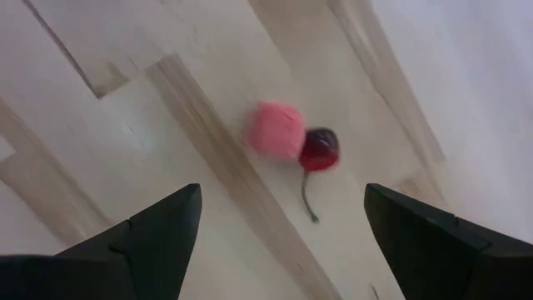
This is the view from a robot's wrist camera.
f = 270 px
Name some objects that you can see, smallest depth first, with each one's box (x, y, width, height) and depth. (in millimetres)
1. pink cube: [247, 102, 59, 57], 123 mm
2. red cherry: [299, 128, 41, 44], 129 mm

